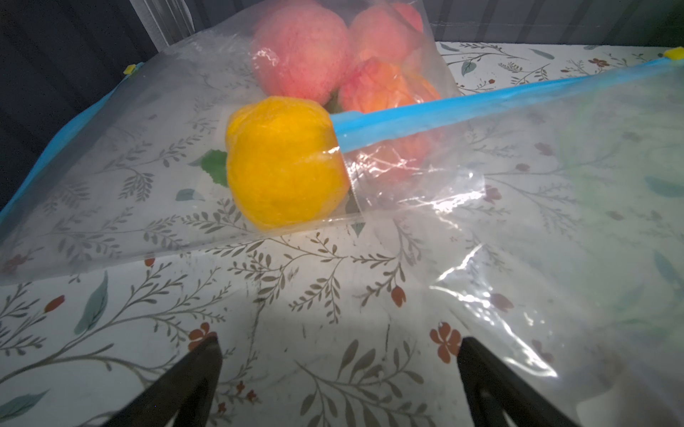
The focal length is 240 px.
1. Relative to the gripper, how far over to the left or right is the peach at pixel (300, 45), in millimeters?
left by 25 mm
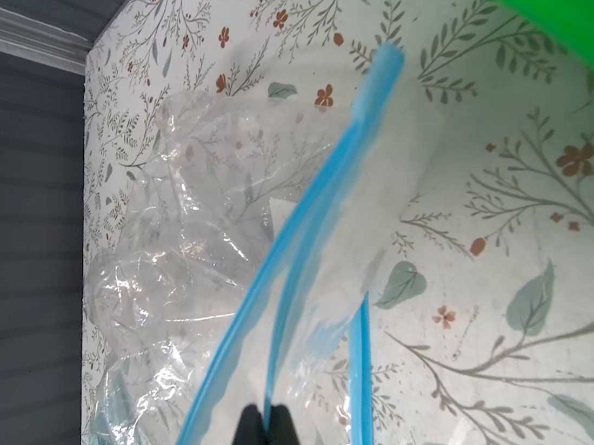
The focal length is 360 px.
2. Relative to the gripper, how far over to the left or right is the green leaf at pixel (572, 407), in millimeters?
right by 123 mm
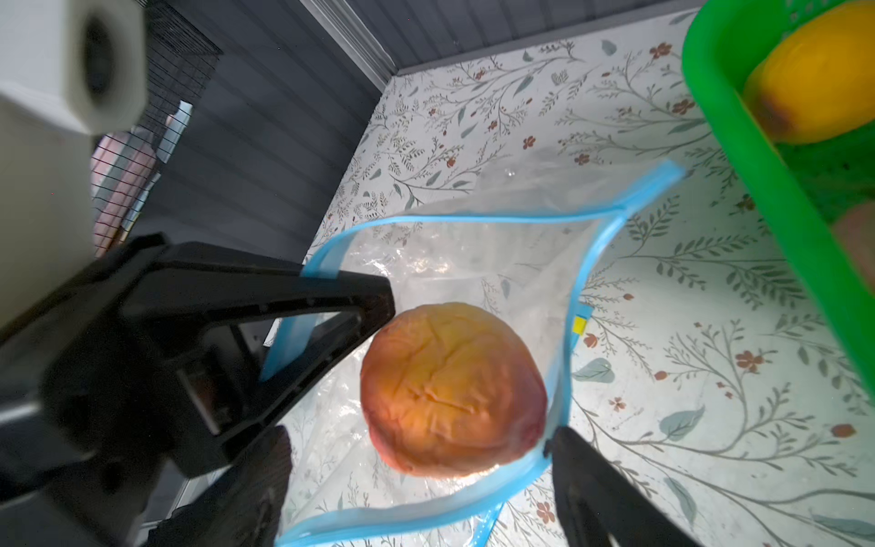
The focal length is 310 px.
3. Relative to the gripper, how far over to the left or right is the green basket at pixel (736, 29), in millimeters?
right by 205 mm
